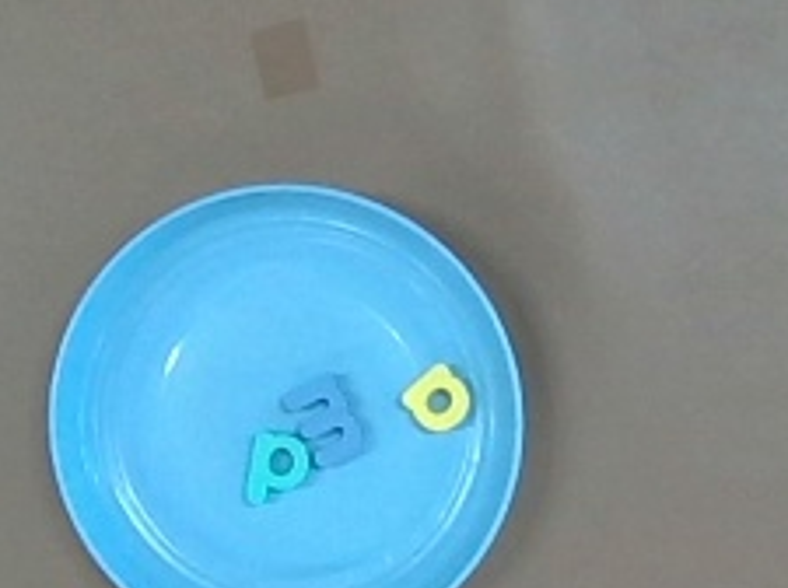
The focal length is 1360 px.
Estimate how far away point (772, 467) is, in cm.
57.9
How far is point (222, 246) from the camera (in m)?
0.574
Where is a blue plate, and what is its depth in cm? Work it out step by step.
Position in the image: (194, 547)
Endpoints: (49, 442), (523, 402)
Apparent size = sqrt((523 - 49)**2 + (442 - 402)**2) = 476 px
Actual size ~ 20.0 cm
Depth = focal length * actual size / apparent size = 1360 * 20.0 / 476 = 57.1 cm
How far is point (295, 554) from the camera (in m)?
0.588
